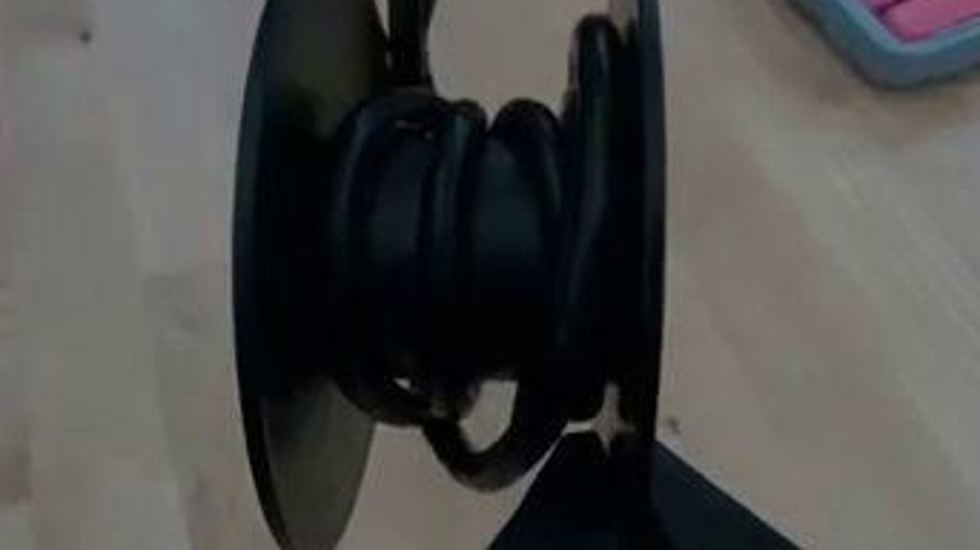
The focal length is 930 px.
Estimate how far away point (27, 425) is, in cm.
29.2
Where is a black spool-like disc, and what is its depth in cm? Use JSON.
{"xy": [313, 448], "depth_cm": 10.9}
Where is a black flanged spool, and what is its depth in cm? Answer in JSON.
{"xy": [448, 233], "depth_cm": 10.3}
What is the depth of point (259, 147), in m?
0.10
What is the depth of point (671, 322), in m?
0.30
